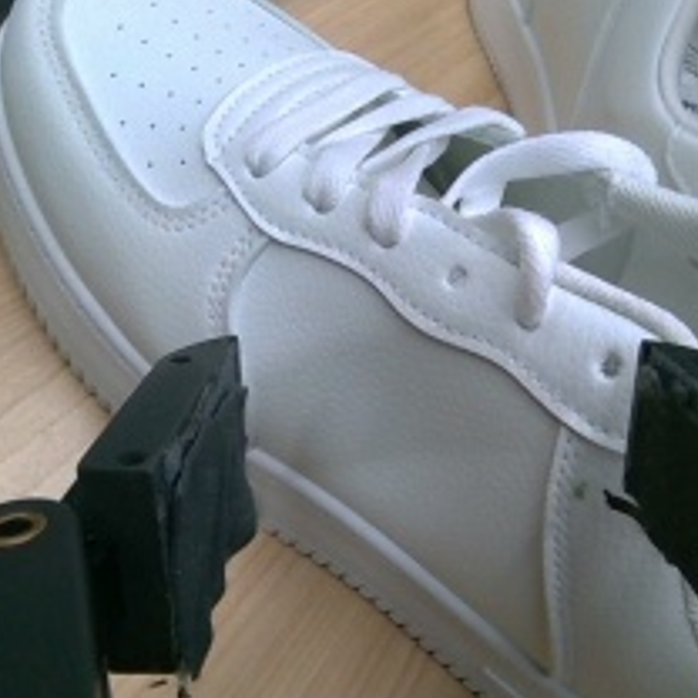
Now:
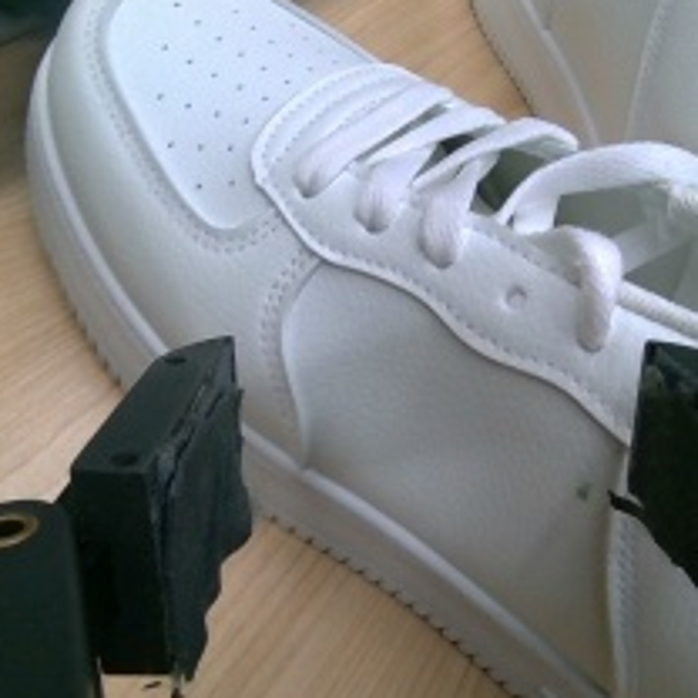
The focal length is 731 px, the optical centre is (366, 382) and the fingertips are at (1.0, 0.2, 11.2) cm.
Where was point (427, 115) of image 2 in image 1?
[378, 101]
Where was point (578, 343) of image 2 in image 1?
[516, 321]
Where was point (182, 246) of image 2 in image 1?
[131, 223]
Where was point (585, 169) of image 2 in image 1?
[530, 156]
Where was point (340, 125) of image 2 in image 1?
[292, 108]
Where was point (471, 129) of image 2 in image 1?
[421, 115]
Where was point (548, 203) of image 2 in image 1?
[494, 189]
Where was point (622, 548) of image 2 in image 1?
[557, 523]
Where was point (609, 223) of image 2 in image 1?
[555, 211]
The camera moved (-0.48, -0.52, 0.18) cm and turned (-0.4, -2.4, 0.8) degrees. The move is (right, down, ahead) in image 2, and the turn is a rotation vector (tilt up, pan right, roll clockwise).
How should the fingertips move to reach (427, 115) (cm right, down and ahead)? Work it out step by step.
Match in image 1: (378, 101)
Lens distortion: small
With the camera's turn undone = (378, 101) rotated by (0.4, 2.4, -0.8) degrees = (405, 94)
Shift in x = 405 − 427 = -22 px
Pixels from centre = 405 − 366 = 39 px
Depth = (focal length × move right − pixels from centre × move ahead) ÷ shift = (731 × (-0.48) − 39 × 0.18) ÷ (-22) = (-350.88 − 7.02) ÷ (-22) = -357.9 ÷ (-22) = 16.3 cm
Right of the camera = (x − centre x) × depth ÷ focal length = (427 − 366) × 16.3 ÷ 731 = 1.4 cm
Down from the camera = (y − centre y) × depth ÷ focal length = (115 − 382) × 16.3 ÷ 731 = -6.0 cm
From the fingertips = (right, down, depth) − fingertips = (1.4, -6.0, 16.3) − (1.0, 0.2, 11.2) = (0.4, -6.2, 5.1) cm
Is that point where the fingertips would close? no
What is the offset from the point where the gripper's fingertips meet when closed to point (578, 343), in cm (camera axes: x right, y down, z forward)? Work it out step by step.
Match in image 1: (516, 321)
Lens distortion: small
With the camera's turn undone = (516, 321) rotated by (0.4, 2.4, -0.8) degrees = (547, 313)
Shift in x = 547 − 578 = -31 px
Pixels from centre = 547 − 366 = 181 px
Depth = (focal length × move right − pixels from centre × move ahead) ÷ shift = (731 × (-0.48) − 181 × 0.18) ÷ (-31) = (-350.88 − 32.58) ÷ (-31) = -383.46 ÷ (-31) = 12.4 cm
Right of the camera = (x − centre x) × depth ÷ focal length = (578 − 366) × 12.4 ÷ 731 = 3.6 cm
Down from the camera = (y − centre y) × depth ÷ focal length = (343 − 382) × 12.4 ÷ 731 = -0.7 cm
From the fingertips = (right, down, depth) − fingertips = (3.6, -0.7, 12.4) − (1.0, 0.2, 11.2) = (2.6, -0.9, 1.2) cm
Is that point where the fingertips would close? maybe
